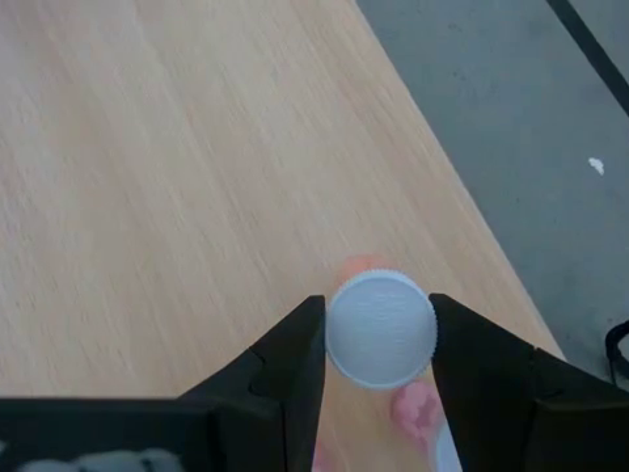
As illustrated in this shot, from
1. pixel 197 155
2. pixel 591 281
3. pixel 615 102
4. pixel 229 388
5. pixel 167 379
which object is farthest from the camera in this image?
pixel 615 102

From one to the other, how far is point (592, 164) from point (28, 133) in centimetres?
148.1

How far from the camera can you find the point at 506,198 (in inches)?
48.75

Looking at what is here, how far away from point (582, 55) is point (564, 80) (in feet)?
0.41

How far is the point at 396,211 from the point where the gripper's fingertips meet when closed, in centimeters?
7.3

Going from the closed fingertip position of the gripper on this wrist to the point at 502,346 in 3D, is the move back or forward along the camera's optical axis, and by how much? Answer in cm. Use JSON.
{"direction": "back", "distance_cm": 3.6}

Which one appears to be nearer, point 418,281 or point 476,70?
point 418,281

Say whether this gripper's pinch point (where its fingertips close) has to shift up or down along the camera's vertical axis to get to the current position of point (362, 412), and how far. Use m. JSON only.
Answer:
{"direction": "down", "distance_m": 0.046}

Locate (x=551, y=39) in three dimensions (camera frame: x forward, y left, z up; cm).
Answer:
(137.6, -79.0, 65.4)

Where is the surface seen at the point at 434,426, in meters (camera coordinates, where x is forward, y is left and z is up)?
(0.153, -0.044, -0.070)

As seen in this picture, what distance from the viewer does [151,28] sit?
190mm

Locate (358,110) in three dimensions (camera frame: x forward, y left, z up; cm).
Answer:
(18.2, -1.9, 5.4)

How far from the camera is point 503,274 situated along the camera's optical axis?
167mm

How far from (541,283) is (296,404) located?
130.0 centimetres

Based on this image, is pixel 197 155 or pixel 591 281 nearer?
pixel 197 155

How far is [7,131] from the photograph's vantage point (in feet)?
0.58

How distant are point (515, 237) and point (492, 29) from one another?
27.91 inches

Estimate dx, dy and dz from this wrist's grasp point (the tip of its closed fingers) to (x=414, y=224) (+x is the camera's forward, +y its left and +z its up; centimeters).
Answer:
(6.3, -2.5, 2.4)

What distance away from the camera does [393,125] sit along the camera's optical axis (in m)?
0.18

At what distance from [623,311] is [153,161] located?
1.40 m

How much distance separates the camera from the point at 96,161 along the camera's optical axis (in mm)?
175

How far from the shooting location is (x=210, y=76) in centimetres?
18.5

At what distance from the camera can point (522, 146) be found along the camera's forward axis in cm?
128.0

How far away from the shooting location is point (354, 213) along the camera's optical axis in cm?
17.2

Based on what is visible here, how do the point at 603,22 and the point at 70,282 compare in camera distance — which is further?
the point at 603,22

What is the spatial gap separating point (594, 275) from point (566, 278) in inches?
3.35

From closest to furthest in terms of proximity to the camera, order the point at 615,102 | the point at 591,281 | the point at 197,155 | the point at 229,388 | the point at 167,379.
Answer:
1. the point at 229,388
2. the point at 167,379
3. the point at 197,155
4. the point at 591,281
5. the point at 615,102
